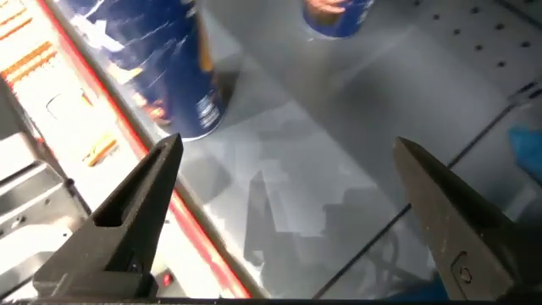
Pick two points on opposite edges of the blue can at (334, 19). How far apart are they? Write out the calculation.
Real size ≈ 5.8 cm
Edge pixels: (305, 19), (364, 19)
Size in the image = 364 − 305 = 59 px
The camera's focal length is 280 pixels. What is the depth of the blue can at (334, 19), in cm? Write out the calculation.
Depth = focal length × real size ÷ size in the image = 280 × 5.8 ÷ 59 = 27.5 cm
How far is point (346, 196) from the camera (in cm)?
23.0
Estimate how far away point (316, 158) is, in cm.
24.2
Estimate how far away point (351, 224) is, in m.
0.221
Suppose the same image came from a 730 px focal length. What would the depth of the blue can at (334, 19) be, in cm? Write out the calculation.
Depth = focal length × real size ÷ size in the image = 730 × 5.8 ÷ 59 = 71.8 cm
